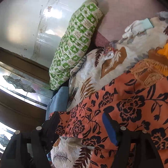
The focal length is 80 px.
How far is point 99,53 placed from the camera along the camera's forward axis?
1.319ft

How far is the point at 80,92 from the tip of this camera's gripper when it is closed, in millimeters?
269

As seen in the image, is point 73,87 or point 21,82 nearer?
point 73,87

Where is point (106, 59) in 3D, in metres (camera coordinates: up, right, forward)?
(0.114, 0.102, 0.342)

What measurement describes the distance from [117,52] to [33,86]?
105.3 centimetres

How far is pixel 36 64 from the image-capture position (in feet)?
3.325

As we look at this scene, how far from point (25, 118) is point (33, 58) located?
2.890 ft

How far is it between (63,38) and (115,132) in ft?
1.812

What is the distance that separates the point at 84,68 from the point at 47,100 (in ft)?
2.610

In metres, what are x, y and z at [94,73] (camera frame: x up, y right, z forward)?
(0.052, 0.051, 0.369)

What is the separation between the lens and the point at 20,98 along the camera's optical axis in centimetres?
76.1

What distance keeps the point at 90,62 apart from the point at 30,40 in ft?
3.117

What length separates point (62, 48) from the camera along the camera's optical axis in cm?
44.9

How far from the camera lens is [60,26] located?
0.615 m

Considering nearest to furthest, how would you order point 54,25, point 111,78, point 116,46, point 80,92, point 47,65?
point 111,78 → point 116,46 → point 80,92 → point 54,25 → point 47,65

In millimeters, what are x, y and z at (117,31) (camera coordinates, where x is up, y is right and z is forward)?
(267, 169, 305)

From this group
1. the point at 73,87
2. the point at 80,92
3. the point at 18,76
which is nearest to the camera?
the point at 80,92

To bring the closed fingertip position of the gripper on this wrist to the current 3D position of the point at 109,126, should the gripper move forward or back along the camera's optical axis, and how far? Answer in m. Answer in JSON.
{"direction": "back", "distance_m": 0.038}

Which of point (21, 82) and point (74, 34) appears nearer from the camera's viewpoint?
point (74, 34)

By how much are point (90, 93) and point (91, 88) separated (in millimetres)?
25

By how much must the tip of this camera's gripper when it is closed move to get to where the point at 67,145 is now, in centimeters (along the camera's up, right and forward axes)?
(-19.2, -5.5, 11.1)

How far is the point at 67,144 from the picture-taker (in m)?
0.241

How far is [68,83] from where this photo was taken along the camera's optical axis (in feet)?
1.906

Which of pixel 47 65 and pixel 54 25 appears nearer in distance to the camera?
pixel 54 25

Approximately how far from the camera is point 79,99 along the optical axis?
37.2cm

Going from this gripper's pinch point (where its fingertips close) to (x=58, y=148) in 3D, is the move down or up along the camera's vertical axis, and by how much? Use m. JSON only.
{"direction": "down", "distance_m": 0.272}

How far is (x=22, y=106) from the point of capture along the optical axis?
2.403 feet
